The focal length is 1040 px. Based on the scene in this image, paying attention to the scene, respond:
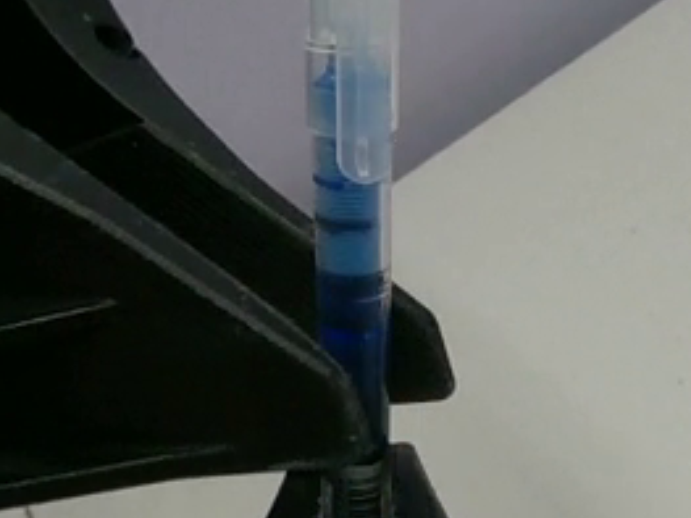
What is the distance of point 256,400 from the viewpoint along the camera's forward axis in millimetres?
126

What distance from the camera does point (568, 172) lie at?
2.232 ft

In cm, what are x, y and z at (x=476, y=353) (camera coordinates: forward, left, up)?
(58.7, -7.5, -5.4)

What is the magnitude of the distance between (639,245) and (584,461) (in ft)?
0.517

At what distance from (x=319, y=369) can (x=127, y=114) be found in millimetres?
58

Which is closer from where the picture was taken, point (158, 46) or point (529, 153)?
point (158, 46)

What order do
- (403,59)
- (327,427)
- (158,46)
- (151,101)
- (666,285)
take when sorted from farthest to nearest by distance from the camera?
(403,59) → (158,46) → (666,285) → (151,101) → (327,427)

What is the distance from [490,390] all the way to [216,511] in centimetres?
16.5

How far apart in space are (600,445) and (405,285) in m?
0.186

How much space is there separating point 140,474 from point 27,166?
4.3 cm

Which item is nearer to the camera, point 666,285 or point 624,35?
point 666,285

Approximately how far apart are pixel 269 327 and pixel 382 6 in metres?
0.039

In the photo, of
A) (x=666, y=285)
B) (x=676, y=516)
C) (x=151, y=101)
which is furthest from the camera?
(x=666, y=285)

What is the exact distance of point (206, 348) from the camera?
12.7cm

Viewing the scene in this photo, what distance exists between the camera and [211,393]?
0.422ft

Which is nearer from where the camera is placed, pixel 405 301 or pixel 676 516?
pixel 405 301

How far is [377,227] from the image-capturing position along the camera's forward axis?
12.6 centimetres

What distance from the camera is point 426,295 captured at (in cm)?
64.1

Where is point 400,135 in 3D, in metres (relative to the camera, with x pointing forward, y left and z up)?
(0.778, -0.042, 0.091)

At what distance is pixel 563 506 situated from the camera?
0.490 meters

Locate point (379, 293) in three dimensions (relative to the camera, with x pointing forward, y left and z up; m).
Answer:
(0.130, -0.004, -0.004)

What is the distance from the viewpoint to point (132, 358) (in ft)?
0.436

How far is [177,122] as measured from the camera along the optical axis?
0.530 ft
